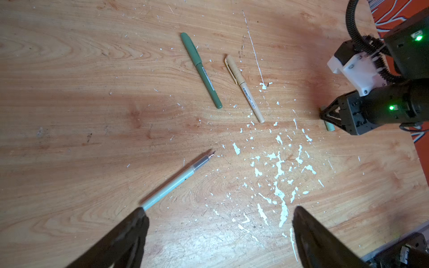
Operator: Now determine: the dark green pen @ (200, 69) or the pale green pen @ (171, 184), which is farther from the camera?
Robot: It would be the dark green pen.
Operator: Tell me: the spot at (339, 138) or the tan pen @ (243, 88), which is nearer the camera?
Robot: That's the tan pen @ (243, 88).
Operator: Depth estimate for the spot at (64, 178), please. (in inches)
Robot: It's 7.2 inches away.
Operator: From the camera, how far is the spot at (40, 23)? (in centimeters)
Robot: It's 20.5 centimeters away.
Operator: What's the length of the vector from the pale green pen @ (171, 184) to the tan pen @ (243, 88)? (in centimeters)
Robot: Somewhere around 19.9 centimeters.
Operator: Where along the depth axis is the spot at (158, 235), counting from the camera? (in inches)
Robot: It's 8.0 inches away.
